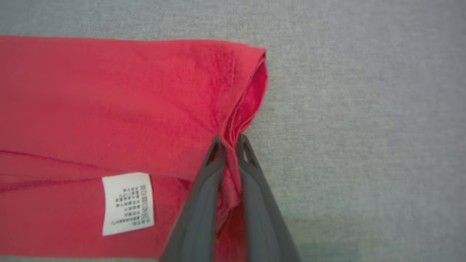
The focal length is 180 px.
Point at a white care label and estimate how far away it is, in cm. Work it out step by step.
Pixel: (127, 203)
Edges: (125, 173), (128, 231)
Apparent size = √((128 - 125)² + (231 - 173)²) = 58 px
True size ≈ 3.3 cm
Distance from the camera = focal length · true size / apparent size = 180 · 3.3 / 58 = 10.2 cm
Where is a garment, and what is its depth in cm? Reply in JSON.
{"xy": [109, 109], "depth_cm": 11.0}
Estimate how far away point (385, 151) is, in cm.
11.2
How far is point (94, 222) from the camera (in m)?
0.10
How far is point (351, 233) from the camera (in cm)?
10.2
